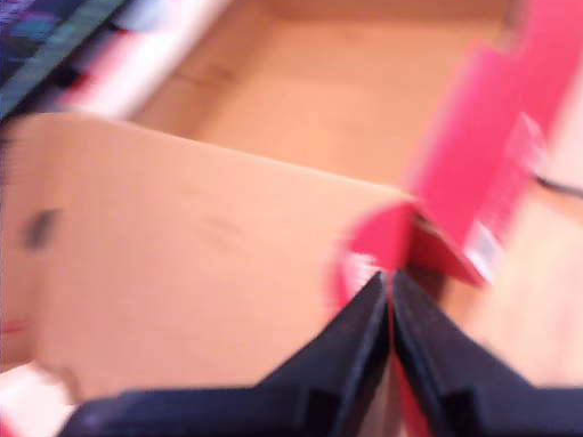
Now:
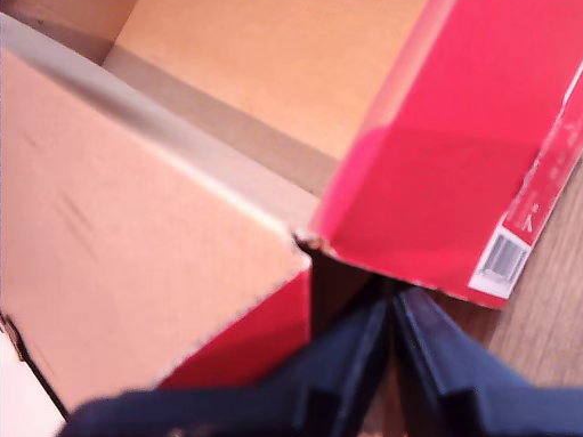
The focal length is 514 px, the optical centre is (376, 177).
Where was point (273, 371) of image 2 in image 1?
on the gripper
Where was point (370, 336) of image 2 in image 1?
on the gripper
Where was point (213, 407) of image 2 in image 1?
on the gripper
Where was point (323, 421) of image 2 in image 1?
on the gripper
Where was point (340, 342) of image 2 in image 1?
on the gripper
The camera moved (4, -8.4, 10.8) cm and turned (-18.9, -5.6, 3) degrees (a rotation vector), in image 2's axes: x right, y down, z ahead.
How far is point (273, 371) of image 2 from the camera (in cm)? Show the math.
Match in image 1: it moves with the camera, so can't triangulate
Depth by eye ≈ 8.6 cm
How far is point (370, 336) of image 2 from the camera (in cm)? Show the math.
Match in image 1: it moves with the camera, so can't triangulate
Depth by eye ≈ 9.8 cm
